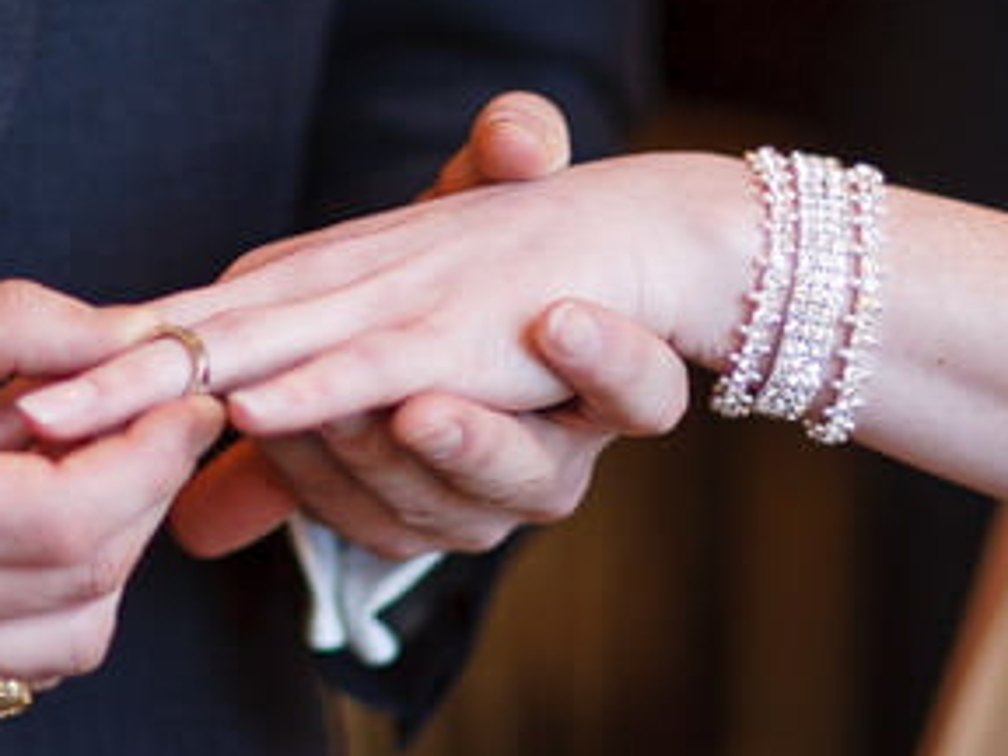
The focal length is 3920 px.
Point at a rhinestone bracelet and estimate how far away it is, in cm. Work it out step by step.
Location: (810, 295)
Edge pixels: (796, 421), (827, 159)
Apparent span = √((827 − 796)² + (421 − 159)²) = 264 px
True span ≈ 6.0 cm
Depth = focal length × true span ÷ apparent span = 3920 × 6.0 ÷ 264 = 89.1 cm
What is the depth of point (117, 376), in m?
0.844
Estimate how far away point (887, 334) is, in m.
0.894
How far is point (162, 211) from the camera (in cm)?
95.5
